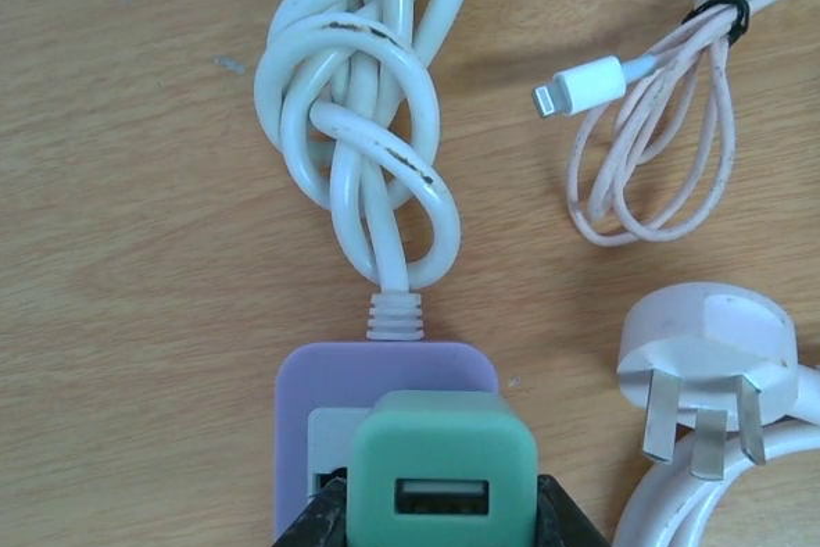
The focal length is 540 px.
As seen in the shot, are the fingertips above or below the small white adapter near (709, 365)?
below
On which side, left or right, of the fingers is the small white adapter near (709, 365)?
right
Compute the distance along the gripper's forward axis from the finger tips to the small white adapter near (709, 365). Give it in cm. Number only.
2.7
